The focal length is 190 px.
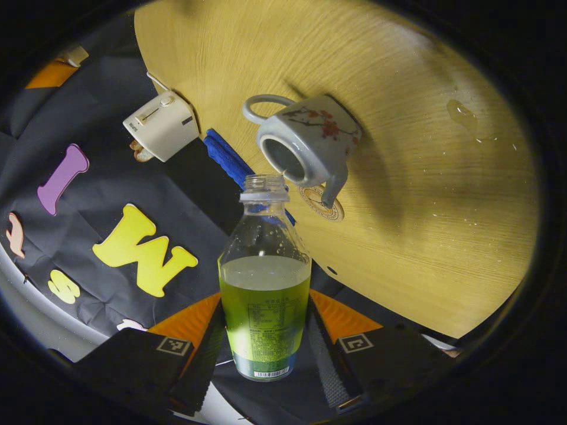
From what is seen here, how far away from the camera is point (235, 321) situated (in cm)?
9.1

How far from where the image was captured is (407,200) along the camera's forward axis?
0.502 feet

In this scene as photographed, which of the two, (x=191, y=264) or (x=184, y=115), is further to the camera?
(x=191, y=264)

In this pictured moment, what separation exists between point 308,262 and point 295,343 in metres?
0.07

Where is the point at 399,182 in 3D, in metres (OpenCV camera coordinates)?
(0.107, -0.031, 0.146)

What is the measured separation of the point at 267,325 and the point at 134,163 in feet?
2.09

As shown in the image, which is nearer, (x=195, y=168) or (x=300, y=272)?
(x=300, y=272)

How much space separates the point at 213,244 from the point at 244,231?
0.56m

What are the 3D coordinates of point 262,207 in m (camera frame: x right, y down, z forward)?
(-0.011, -0.003, 0.096)

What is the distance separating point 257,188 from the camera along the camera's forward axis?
0.10m

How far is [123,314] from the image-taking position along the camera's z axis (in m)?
0.47

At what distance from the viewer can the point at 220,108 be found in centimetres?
27.5

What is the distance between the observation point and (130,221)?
1.518 ft

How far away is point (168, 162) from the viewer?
495 millimetres

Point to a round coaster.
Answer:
(316, 205)

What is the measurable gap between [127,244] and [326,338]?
68.2 cm

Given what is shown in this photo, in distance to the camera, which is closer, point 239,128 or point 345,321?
point 345,321

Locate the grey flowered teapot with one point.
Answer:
(309, 141)

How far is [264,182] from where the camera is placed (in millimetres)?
97
